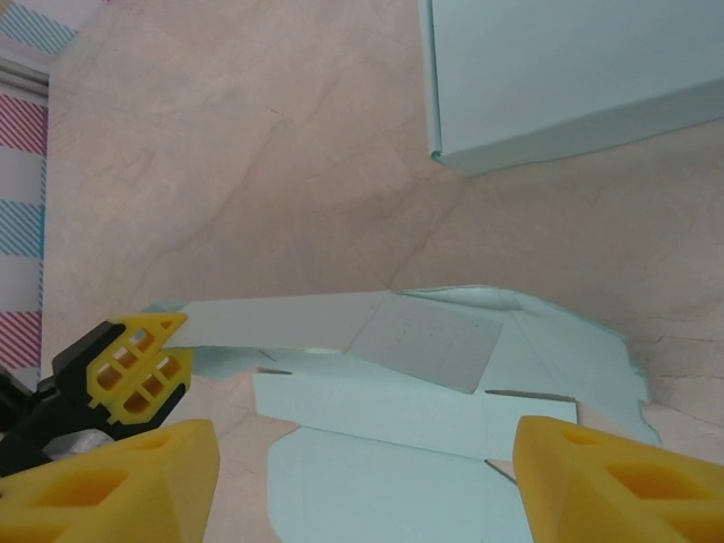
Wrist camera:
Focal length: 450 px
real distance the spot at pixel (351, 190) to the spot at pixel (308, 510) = 9 inches
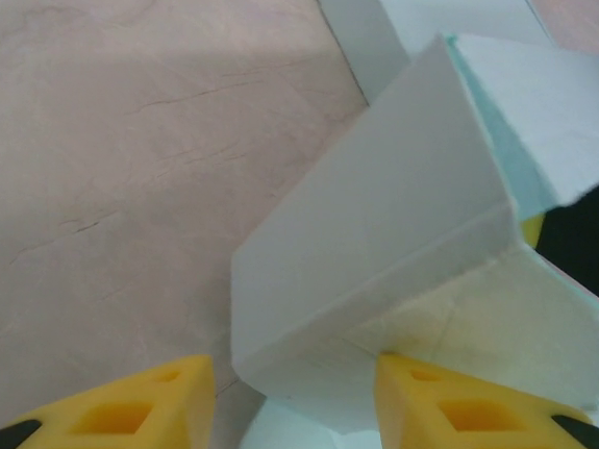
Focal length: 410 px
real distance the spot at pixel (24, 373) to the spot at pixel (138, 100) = 5 inches
